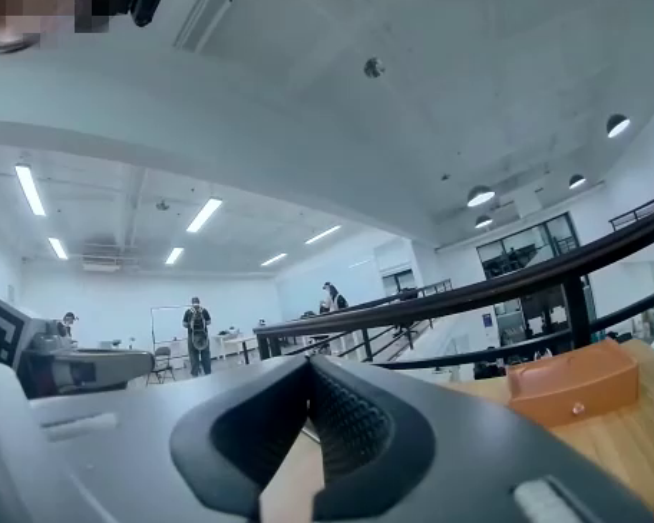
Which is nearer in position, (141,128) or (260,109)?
(141,128)

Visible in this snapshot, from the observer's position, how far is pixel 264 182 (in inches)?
69.17

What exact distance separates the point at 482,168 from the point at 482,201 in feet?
5.938

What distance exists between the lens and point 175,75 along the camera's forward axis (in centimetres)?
117.9

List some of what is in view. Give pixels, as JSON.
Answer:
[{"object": "orange box", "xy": [574, 386]}]

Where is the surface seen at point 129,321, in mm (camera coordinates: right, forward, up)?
(-4800, 4035, -1562)

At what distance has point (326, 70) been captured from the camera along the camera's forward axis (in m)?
2.067

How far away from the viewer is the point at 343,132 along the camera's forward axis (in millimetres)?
3075

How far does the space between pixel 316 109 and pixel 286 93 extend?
509 millimetres

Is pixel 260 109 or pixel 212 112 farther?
pixel 260 109

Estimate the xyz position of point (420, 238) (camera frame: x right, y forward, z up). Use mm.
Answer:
(2291, 5075, 543)

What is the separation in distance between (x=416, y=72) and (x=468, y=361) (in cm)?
333.0

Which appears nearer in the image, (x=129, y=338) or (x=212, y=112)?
(x=212, y=112)

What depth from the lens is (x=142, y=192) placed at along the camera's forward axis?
2.945 metres

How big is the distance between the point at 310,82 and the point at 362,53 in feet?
2.356

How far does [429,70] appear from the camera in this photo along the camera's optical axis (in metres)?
2.197

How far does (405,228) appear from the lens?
4.222m

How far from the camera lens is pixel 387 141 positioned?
11.265 feet
